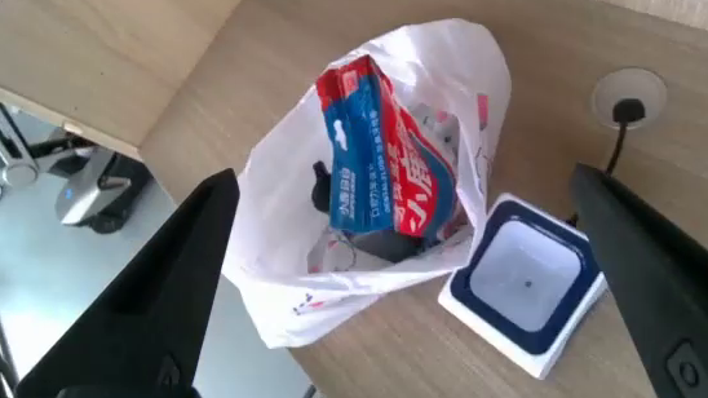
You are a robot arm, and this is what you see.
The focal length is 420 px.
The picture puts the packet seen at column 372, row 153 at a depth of 32.2 cm.
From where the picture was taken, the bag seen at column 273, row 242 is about 46.8 cm away.
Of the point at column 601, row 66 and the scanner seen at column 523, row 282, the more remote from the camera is the point at column 601, row 66.
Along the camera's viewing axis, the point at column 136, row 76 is 64.7 cm out.
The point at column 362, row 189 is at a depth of 31.4 cm.
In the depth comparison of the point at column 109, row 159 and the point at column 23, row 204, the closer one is the point at column 109, row 159.
